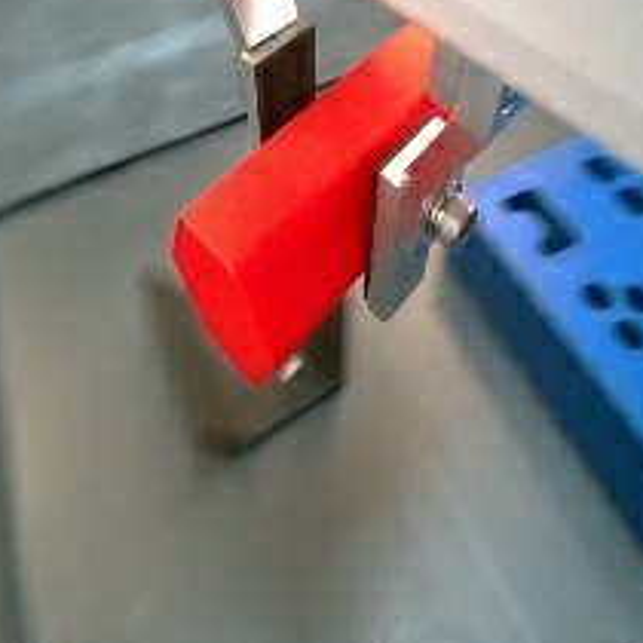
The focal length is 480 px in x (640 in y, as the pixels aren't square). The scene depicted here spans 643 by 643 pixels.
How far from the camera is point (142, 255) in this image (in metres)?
0.405

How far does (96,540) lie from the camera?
0.286 metres

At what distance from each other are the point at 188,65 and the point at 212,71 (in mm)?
24

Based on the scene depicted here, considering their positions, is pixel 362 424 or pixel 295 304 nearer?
pixel 295 304

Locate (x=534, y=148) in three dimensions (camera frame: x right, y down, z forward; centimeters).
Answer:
(20.9, -12.8, 47.1)

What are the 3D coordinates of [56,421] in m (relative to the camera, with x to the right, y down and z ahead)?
(-0.184, 0.052, 0.327)

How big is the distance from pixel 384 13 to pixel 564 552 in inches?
18.03

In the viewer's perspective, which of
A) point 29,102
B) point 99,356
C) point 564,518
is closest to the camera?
point 564,518

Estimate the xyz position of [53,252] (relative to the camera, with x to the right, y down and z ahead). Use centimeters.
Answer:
(-23.3, -4.5, 40.8)

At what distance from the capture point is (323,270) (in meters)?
0.134

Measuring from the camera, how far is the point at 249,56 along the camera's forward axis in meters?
0.141

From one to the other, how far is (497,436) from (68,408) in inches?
11.64

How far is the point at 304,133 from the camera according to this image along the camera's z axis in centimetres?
13.7

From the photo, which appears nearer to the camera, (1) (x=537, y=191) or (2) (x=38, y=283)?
(1) (x=537, y=191)

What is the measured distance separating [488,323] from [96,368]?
294 mm

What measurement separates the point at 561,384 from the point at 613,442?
0.130 ft

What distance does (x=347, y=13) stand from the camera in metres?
0.532

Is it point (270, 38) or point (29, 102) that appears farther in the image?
point (29, 102)

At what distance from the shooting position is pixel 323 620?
0.867 feet

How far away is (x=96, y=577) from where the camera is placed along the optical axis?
276mm

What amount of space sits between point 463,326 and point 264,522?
0.184 m

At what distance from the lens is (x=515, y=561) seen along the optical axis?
0.279m

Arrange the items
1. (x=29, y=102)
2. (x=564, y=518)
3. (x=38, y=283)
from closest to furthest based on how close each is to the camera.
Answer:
(x=564, y=518), (x=38, y=283), (x=29, y=102)
